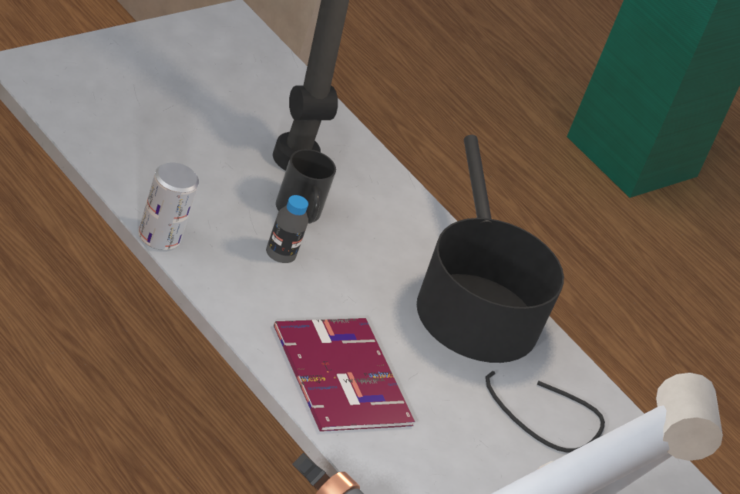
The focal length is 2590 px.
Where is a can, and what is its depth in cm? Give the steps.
Pixel: (168, 206)
Edge pixels: (156, 248), (181, 163)
Span in the image = sqrt((181 - 156)**2 + (248 - 163)**2) = 89 px
Actual span ~ 13.4 cm
Depth = focal length * actual span / span in the image = 2590 * 13.4 / 89 = 390.0 cm
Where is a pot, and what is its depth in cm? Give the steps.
Pixel: (488, 282)
Edge pixels: (439, 237), (563, 273)
Span in the image = sqrt((563 - 439)**2 + (273 - 237)**2) = 129 px
Actual span ~ 19.5 cm
Depth = focal length * actual span / span in the image = 2590 * 19.5 / 129 = 391.5 cm
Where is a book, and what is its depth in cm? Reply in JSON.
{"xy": [343, 374], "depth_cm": 373.6}
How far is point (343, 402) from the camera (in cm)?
369.1
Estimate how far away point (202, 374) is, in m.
4.702
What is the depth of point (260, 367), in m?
3.711
